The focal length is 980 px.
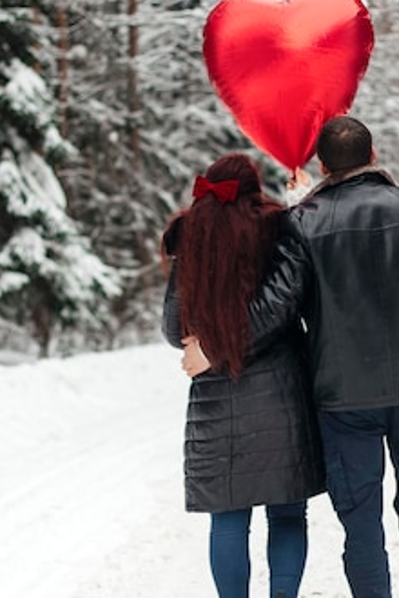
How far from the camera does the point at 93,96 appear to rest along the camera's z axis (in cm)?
2179

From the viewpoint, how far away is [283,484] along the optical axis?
3925 mm

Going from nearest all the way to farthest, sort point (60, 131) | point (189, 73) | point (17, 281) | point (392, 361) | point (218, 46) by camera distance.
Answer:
point (392, 361), point (218, 46), point (17, 281), point (60, 131), point (189, 73)

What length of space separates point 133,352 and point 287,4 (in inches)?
476

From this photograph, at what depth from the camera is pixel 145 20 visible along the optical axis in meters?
20.5

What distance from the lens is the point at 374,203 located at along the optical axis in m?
3.84

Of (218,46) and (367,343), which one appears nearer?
(367,343)

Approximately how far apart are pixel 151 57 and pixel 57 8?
12.6 feet

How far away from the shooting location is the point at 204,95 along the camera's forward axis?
23.5 meters

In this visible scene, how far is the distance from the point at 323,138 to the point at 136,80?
18551mm

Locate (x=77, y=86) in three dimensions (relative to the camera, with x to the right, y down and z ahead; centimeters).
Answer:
(-262, -456, 2098)

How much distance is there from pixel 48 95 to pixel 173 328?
41.6 ft

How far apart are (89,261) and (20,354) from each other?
18.8 ft

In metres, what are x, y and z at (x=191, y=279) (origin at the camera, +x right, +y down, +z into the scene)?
(-0.03, -0.08, 3.92)

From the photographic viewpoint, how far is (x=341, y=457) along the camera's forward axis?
3.88 m

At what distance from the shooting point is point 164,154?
2264cm

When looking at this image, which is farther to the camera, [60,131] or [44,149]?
[60,131]

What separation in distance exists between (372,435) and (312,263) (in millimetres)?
717

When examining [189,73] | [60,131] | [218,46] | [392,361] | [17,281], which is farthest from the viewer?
[189,73]

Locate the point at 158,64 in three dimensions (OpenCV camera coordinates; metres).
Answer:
(-0.95, -5.47, 22.71)

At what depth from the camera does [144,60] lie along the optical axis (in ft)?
70.1

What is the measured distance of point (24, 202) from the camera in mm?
15935
